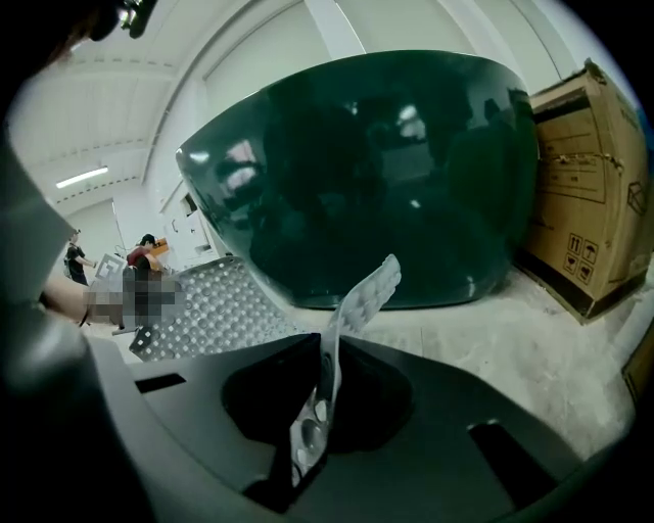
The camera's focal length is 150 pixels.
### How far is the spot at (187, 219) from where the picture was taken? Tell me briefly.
33.2 inches from the camera.

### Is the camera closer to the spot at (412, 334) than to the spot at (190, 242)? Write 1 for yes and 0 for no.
1

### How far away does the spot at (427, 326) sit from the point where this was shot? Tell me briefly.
About 12.8 inches from the camera.

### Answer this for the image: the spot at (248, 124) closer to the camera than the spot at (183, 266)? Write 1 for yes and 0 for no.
1

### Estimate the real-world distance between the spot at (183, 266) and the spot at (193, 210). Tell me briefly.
roughly 27.4 inches

